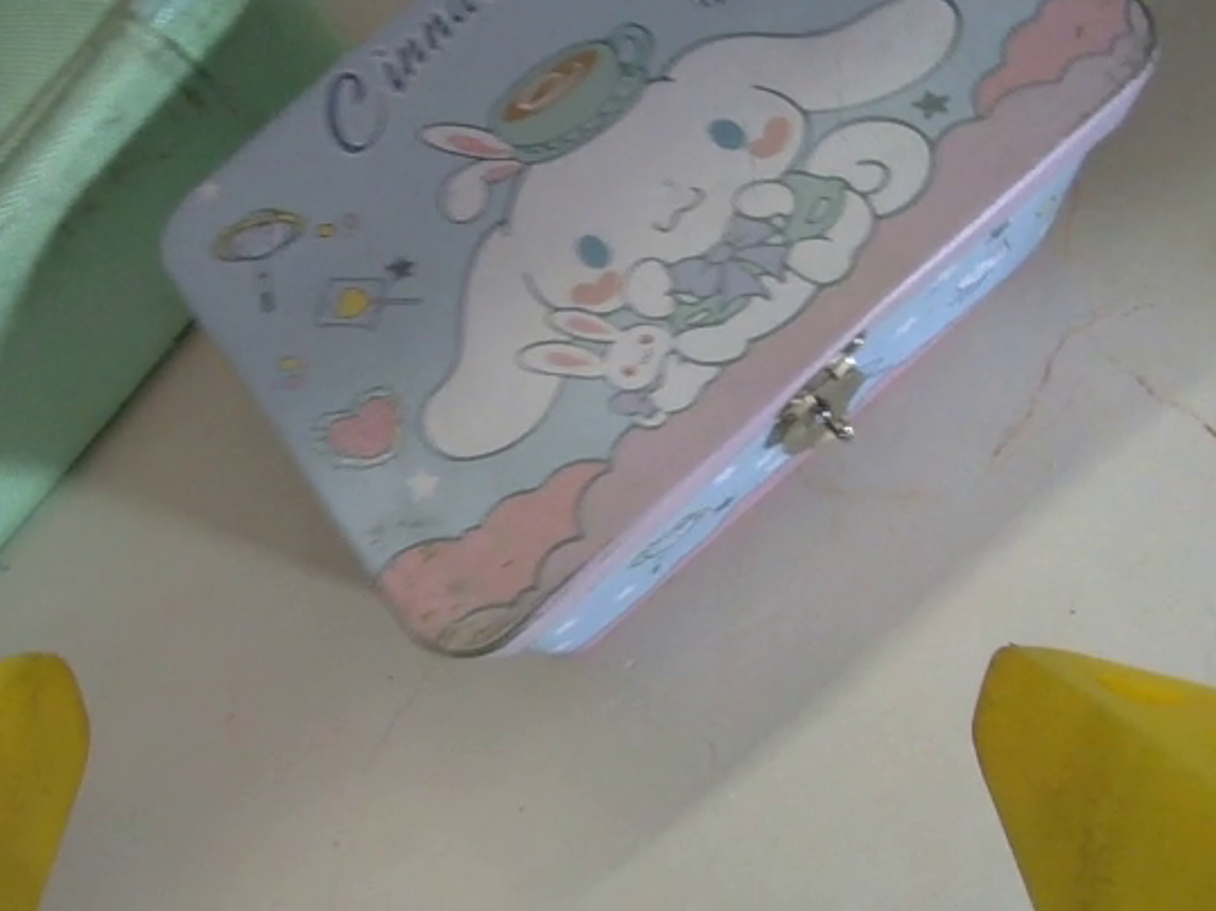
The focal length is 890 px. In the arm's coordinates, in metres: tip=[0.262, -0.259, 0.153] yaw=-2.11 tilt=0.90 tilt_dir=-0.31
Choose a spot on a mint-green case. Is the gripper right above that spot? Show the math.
Mint-green case: pixel (46, 23)
Spot straight below the gripper: (684, 721)
Offset right in the image ≈ -0.137 m
Offset up in the image ≈ 0.164 m
Image right, in the arm's axes = (cos(yaw), sin(yaw)) = (cos(-2.11), sin(-2.11)) = (-0.513, -0.858)
Image up, in the arm's axes = (-sin(yaw), cos(yaw)) = (0.858, -0.513)
Move = offset right × image right + offset up × image up = -0.137 × (-0.513, -0.858) + 0.164 × (0.858, -0.513) = (0.211, 0.033) m
New position = tip + move = (0.262, -0.259) + (0.211, 0.033) = (0.473, -0.226) m
Distance to move = √(0.211² + 0.033²) = 0.214 m
Lined up (within 0.02 m)? 0.214 ≥ 0.02, so no
